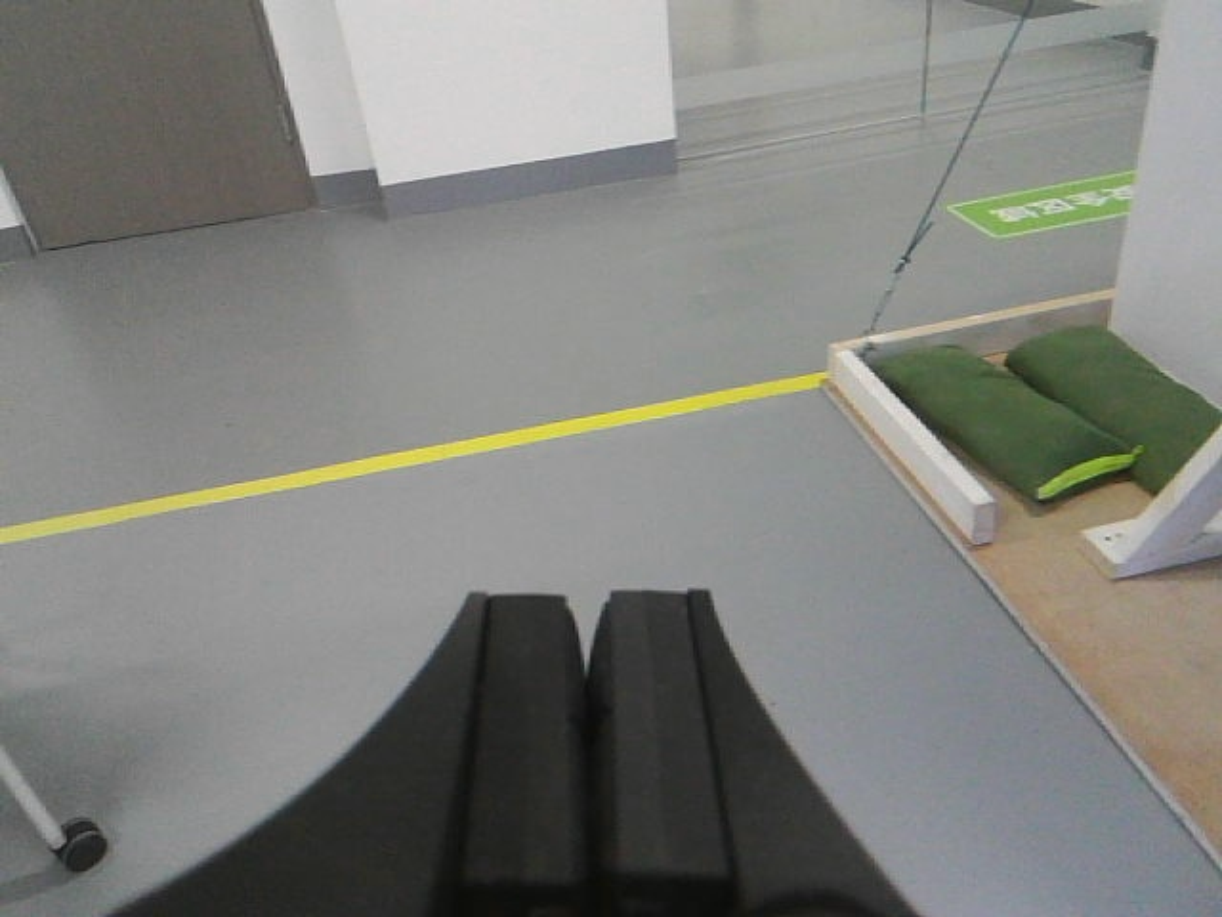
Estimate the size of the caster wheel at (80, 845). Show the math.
True size ≈ 5.9 cm
Edge pixels: (63, 824), (94, 862)
Apparent size = sqrt((94 - 63)^2 + (862 - 824)^2) = 49 px
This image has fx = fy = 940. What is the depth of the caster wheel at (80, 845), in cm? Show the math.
Depth = focal length * true size / apparent size = 940 * 5.9 / 49 = 113.2 cm
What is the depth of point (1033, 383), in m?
1.675
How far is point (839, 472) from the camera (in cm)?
161.1
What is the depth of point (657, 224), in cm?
270.5
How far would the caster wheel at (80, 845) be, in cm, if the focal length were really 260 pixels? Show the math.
Depth = focal length * true size / apparent size = 260 * 5.9 / 49 = 31.3 cm
